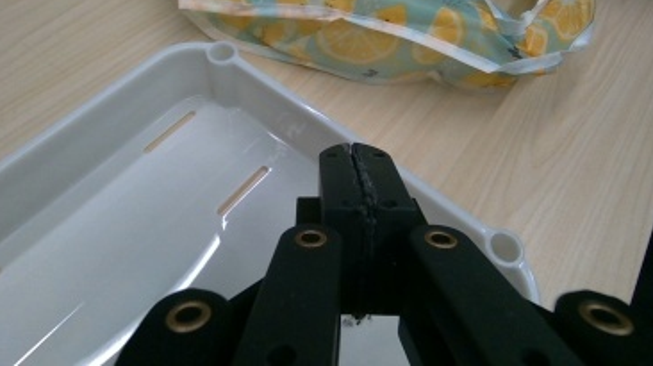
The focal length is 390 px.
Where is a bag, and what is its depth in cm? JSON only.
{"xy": [368, 9], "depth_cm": 21.6}
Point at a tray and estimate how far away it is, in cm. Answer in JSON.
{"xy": [118, 106], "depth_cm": 18.9}
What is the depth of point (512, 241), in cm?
16.0
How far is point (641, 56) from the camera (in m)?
0.278
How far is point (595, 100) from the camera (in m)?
0.253
